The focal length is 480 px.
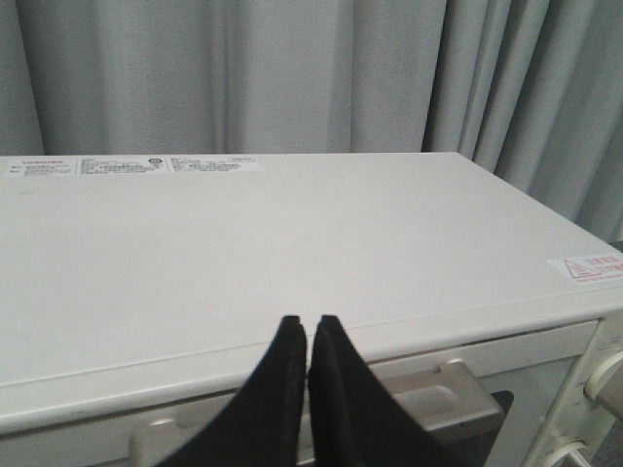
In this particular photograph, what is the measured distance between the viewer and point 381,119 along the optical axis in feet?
1.635

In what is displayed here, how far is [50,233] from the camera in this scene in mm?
223

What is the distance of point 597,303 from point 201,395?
0.188 metres

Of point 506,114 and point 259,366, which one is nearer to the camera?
point 259,366

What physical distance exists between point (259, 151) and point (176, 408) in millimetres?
322

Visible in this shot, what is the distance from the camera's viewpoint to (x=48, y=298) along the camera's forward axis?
0.605ft

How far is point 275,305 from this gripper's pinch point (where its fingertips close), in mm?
83

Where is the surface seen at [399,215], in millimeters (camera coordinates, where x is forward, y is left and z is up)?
(290, -53, -1)

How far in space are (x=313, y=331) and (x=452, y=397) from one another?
0.366 ft

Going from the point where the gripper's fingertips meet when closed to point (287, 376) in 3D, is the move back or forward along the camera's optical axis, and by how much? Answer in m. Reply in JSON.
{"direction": "back", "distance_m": 0.033}

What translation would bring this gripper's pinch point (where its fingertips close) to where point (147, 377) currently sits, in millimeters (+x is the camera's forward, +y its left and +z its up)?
(41, 53, -20)

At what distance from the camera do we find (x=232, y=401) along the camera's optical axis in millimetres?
76

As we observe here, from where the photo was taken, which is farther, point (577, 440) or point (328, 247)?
point (577, 440)

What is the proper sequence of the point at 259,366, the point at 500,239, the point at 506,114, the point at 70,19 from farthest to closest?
1. the point at 506,114
2. the point at 70,19
3. the point at 500,239
4. the point at 259,366

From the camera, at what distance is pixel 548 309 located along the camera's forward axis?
0.222 metres

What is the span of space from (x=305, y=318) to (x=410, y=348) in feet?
0.141

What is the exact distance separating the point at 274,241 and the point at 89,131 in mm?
257

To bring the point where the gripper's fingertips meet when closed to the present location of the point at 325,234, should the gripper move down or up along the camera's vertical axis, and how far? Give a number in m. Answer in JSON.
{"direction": "up", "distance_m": 0.022}

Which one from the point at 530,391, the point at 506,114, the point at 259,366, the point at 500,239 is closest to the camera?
the point at 259,366

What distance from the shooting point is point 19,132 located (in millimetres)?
372

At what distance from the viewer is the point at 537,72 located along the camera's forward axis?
1.812 feet

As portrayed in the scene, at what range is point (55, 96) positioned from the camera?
391 millimetres

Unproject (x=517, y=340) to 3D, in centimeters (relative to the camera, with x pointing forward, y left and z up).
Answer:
(21.6, -9.2, -5.6)

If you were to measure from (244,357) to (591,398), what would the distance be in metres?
0.201

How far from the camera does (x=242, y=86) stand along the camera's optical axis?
1.408 ft

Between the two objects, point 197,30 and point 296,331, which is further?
point 197,30

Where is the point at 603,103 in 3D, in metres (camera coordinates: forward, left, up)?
(0.610, -0.366, 0.139)
